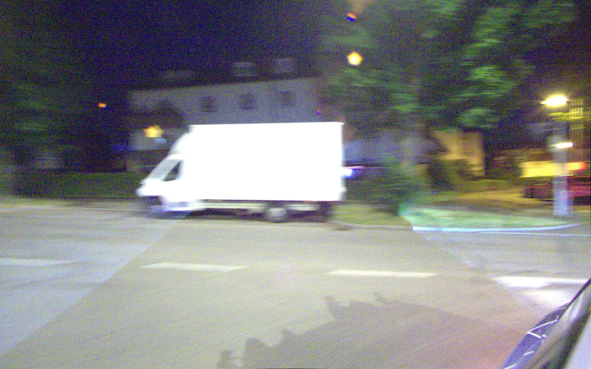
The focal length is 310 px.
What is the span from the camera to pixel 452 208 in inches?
490

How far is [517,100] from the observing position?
10.4m

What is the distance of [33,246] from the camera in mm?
6021

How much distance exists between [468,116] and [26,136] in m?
16.4

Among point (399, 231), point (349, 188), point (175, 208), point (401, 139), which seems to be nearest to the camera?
point (399, 231)

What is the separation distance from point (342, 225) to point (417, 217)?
8.11ft

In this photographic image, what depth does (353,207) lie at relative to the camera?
37.0 ft

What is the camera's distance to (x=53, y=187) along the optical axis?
16498mm

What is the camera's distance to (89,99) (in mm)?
14537

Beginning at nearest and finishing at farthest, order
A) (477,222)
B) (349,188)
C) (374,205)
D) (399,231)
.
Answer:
1. (399,231)
2. (477,222)
3. (374,205)
4. (349,188)

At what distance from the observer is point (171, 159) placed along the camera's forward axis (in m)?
10.1

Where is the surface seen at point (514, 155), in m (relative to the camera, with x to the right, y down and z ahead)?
(48.23, -5.36, 66.22)

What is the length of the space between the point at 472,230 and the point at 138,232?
29.2ft

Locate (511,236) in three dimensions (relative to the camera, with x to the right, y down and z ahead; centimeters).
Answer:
(552, 135, 766)

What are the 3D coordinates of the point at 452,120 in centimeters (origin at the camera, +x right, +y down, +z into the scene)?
(654, -238, 1238)

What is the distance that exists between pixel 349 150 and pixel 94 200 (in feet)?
53.2

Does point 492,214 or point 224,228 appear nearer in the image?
point 224,228

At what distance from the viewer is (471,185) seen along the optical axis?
35.0 metres

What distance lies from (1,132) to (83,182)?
4598 mm

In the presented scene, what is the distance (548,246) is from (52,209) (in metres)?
16.0

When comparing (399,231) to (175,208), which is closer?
(399,231)

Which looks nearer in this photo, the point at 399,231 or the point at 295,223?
the point at 399,231

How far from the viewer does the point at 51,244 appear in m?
6.23
